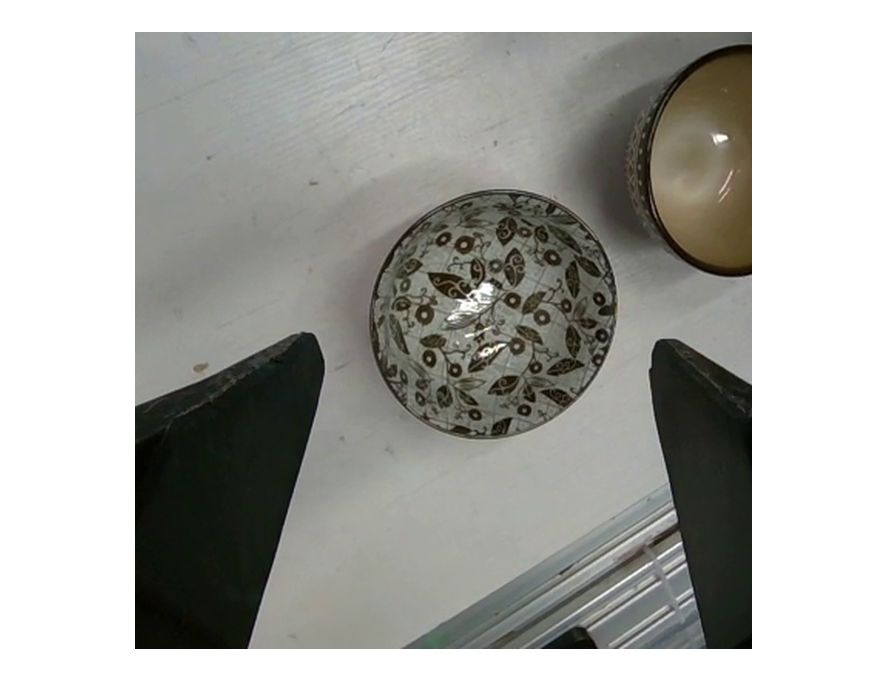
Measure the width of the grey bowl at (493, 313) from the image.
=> About 11.7 cm.
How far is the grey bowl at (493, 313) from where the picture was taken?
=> Close to 32.5 cm.
